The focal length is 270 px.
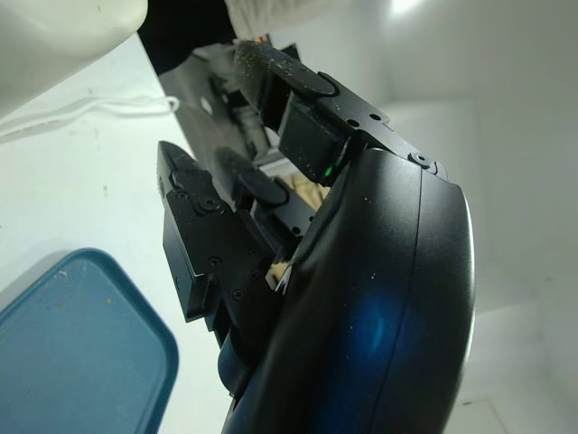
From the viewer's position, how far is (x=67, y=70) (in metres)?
0.07

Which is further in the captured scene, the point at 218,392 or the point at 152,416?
the point at 218,392

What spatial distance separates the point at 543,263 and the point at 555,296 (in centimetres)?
28.0

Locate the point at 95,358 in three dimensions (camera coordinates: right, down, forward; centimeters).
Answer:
(-14.3, 11.4, 20.9)

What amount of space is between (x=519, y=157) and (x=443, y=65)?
100.7 centimetres

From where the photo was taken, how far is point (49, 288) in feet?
0.63

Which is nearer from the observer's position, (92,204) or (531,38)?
(92,204)

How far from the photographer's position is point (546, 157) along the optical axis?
75.95 inches

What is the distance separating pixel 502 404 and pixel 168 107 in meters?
3.38

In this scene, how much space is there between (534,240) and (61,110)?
2981mm

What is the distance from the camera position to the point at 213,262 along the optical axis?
0.07m

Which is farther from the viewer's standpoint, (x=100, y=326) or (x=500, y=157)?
(x=500, y=157)

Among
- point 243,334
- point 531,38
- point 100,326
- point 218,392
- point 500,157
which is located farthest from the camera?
point 500,157

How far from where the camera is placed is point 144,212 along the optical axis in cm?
32.9

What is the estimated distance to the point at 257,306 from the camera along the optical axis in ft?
0.22

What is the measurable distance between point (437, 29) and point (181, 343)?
303.2 centimetres

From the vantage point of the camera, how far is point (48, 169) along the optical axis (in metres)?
0.23

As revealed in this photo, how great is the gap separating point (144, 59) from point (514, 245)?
2.96m

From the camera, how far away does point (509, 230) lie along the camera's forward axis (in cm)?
230.1

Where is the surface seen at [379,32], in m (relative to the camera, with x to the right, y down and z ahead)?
(1.032, -1.848, 2.769)

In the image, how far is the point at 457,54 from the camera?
225.0cm

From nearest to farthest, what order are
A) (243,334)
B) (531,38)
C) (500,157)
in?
(243,334) < (531,38) < (500,157)

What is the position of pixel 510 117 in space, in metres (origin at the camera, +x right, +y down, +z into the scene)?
(1.787, -0.735, 2.063)
